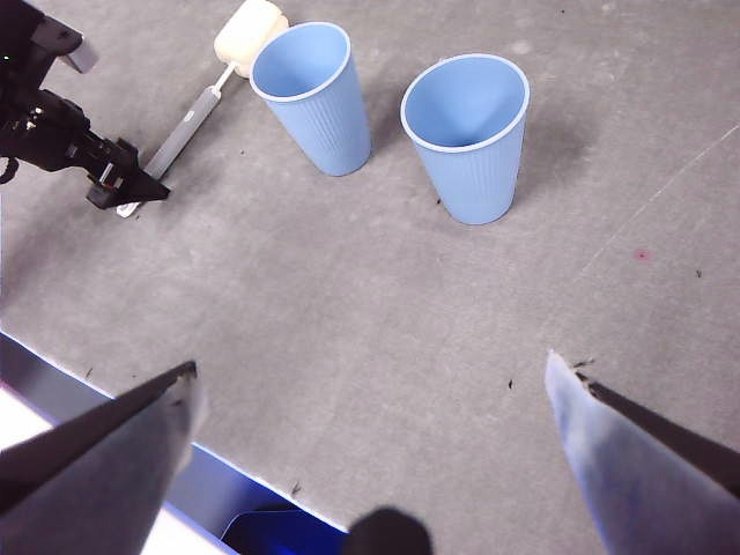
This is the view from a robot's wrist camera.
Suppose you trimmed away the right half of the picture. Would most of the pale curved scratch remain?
No.

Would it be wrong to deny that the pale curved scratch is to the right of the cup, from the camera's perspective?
Yes.

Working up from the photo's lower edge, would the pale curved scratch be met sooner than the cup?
Yes.

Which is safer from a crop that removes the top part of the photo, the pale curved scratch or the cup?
The pale curved scratch.

